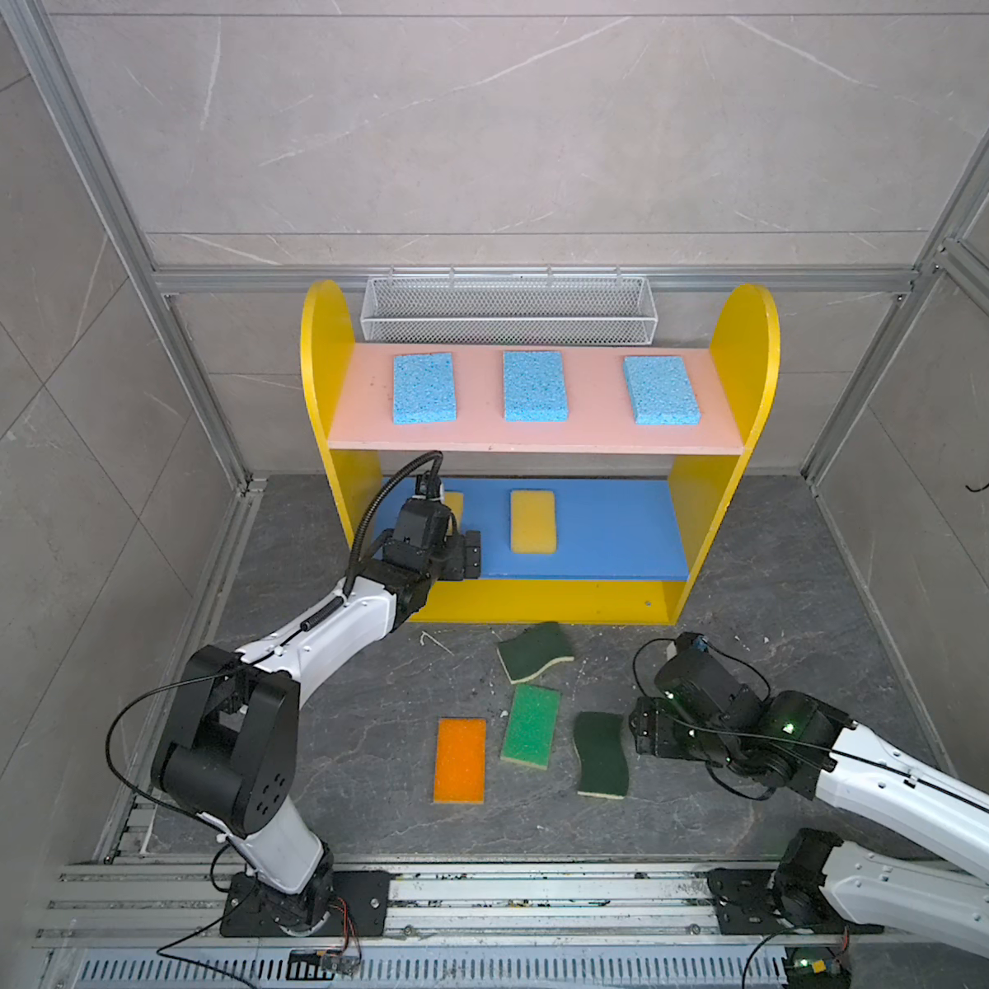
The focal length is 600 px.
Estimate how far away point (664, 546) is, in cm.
94.0
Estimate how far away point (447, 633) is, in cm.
100.2
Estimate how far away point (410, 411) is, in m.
0.712
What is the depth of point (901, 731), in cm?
90.0
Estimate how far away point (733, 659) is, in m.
0.691
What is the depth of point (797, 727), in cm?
54.3
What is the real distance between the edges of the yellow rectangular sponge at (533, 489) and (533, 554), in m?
0.112
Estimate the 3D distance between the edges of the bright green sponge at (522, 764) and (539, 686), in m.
0.116
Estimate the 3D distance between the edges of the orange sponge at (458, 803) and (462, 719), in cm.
11.2
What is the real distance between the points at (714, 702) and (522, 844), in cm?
37.8
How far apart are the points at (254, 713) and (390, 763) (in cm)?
45.6
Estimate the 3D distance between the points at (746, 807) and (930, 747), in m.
0.348
